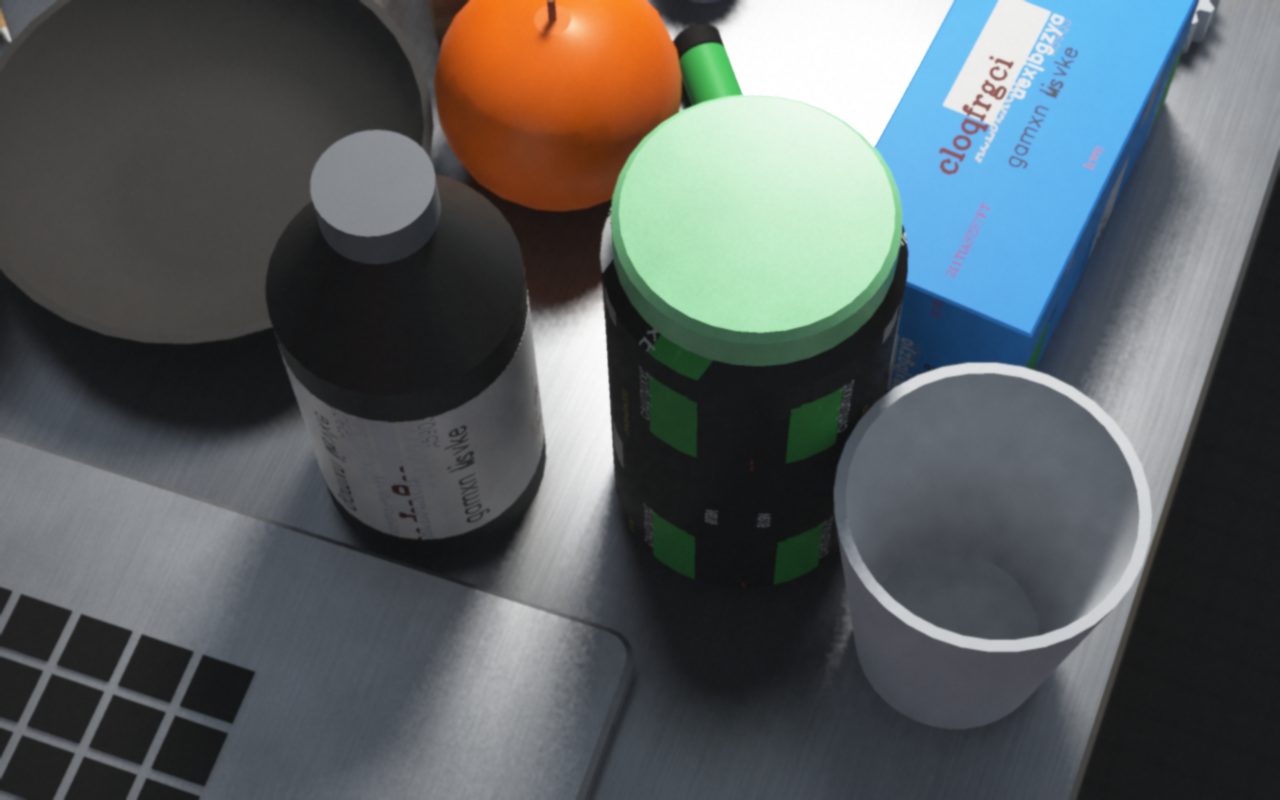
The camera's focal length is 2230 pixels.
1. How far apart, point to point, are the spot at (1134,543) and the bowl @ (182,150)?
Roughly 33.6 centimeters
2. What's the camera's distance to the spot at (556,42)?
Roughly 65.4 centimeters
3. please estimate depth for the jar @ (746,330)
Roughly 51.7 centimeters
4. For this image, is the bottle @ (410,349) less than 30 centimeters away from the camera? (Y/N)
N
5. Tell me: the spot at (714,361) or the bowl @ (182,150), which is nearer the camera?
The spot at (714,361)
